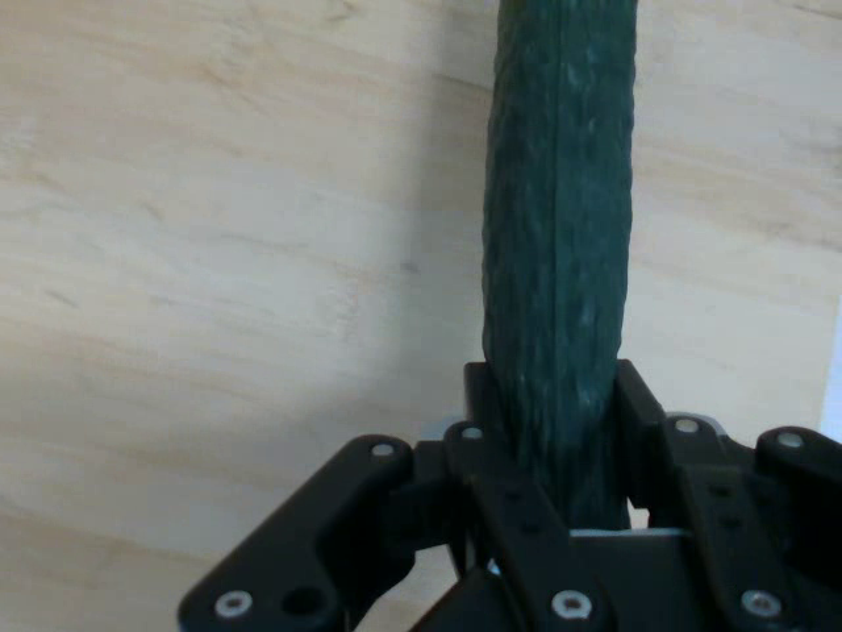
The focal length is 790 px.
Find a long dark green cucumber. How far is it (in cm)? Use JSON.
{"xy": [557, 229], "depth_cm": 17.4}
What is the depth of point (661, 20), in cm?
25.9
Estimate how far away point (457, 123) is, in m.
0.26
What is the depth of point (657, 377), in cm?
24.5
